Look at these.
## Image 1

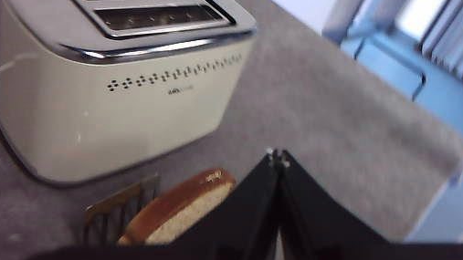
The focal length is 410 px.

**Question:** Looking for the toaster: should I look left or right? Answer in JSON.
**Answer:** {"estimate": "left"}

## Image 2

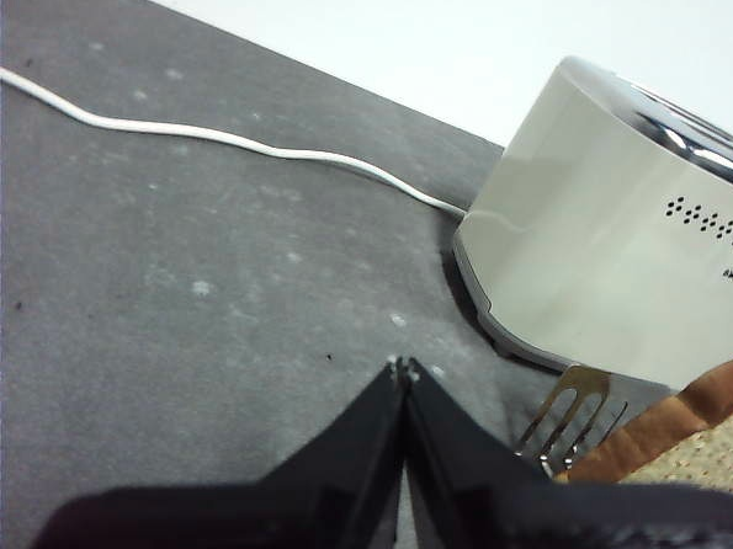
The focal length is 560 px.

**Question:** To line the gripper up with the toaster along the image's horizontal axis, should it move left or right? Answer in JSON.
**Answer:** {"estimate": "right"}

